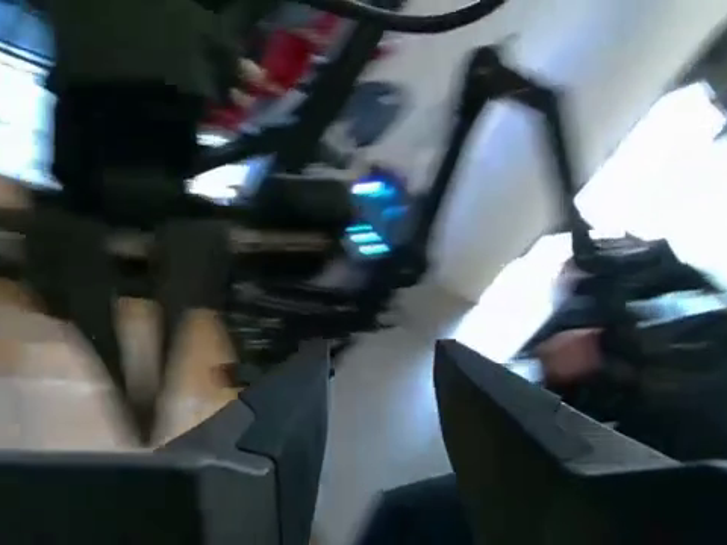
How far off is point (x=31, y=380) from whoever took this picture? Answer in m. 0.4
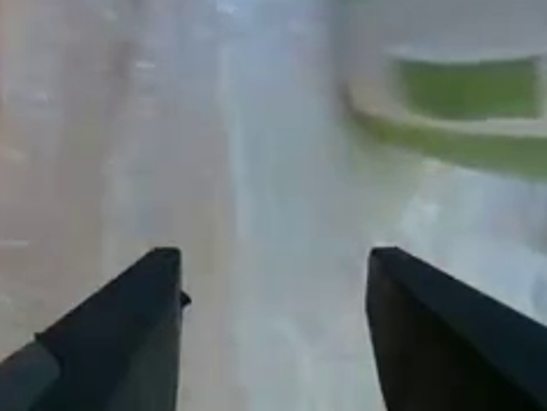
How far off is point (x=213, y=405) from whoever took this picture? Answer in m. 0.2
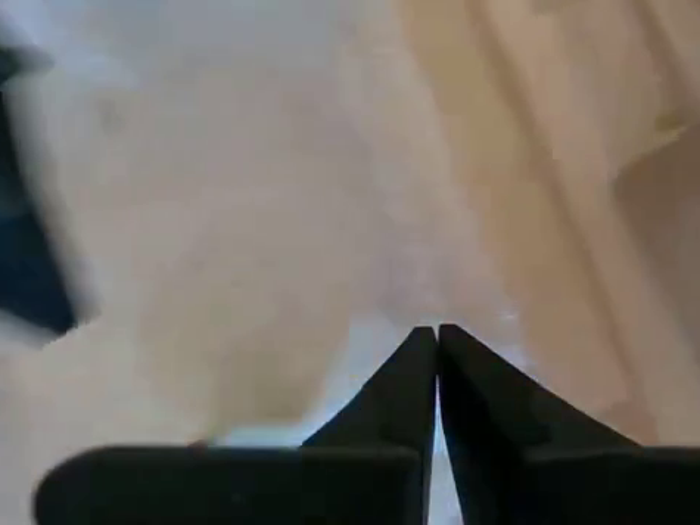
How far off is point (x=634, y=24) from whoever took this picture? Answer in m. 0.3
